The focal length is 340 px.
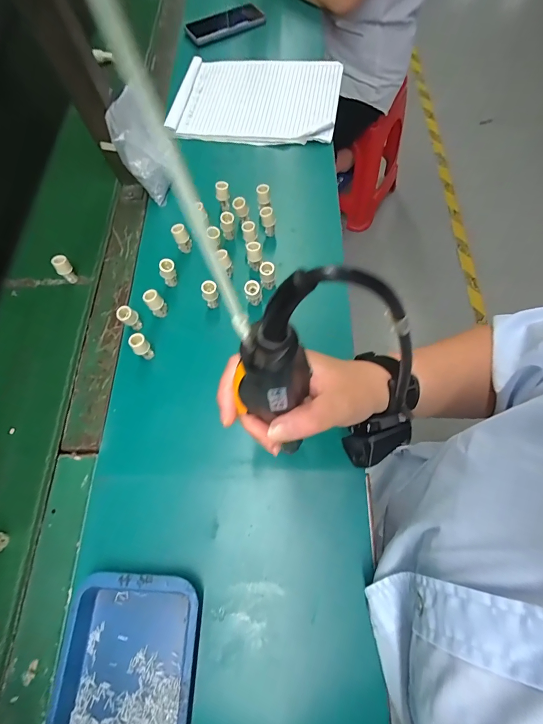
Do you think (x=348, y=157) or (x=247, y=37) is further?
(x=348, y=157)

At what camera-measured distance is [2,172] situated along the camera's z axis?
0.669 m

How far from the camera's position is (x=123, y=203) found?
0.538m

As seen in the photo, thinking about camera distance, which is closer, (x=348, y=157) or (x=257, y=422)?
(x=257, y=422)

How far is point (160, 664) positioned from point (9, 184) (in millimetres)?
852

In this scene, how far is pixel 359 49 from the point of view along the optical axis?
84.1 cm

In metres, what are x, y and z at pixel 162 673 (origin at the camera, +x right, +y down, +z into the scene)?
(-0.101, 0.288, 0.312)

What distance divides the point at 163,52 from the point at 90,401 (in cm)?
73.2

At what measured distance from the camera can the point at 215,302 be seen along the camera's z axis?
454mm

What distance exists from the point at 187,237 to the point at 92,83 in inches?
8.05

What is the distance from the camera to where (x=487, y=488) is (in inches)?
8.37

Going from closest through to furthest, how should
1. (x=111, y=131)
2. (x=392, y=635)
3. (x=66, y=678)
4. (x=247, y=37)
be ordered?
(x=392, y=635)
(x=66, y=678)
(x=111, y=131)
(x=247, y=37)

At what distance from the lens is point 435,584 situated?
21.3cm

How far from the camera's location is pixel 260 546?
0.354m

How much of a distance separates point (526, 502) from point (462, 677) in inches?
3.84

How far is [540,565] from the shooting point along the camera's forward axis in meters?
0.170

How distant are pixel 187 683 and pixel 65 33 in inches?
25.97

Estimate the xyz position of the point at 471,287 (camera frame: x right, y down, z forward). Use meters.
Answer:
(0.747, -0.278, 1.262)

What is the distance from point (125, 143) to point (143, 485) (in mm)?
461

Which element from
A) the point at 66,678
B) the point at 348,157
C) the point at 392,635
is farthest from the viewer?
the point at 348,157

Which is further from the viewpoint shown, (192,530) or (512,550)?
(192,530)

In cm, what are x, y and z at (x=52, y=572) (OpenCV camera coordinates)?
(-22.8, 21.9, 35.1)

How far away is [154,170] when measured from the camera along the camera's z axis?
1.684ft
